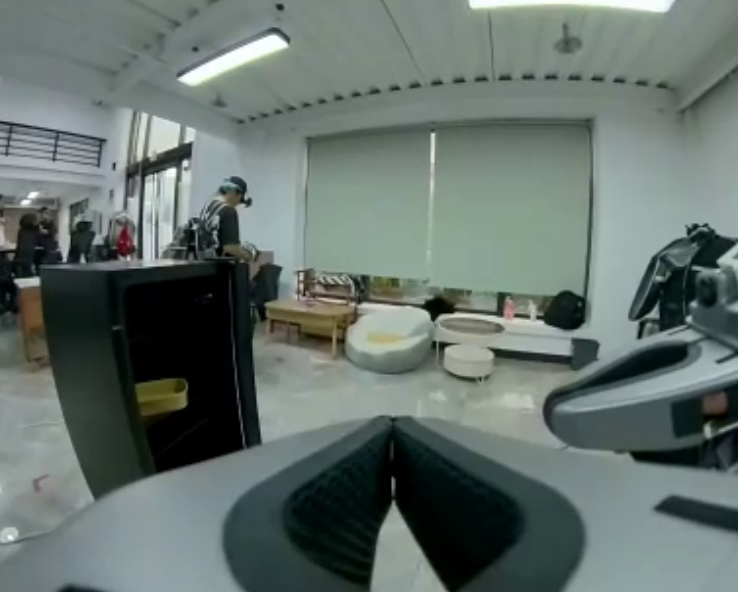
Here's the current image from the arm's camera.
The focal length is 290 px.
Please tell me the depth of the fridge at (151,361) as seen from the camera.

0.73 m

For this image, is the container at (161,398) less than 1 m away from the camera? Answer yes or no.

Yes

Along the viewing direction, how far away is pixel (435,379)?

2.49 m

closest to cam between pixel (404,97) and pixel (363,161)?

Pixel (404,97)

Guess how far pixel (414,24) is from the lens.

1.77 m

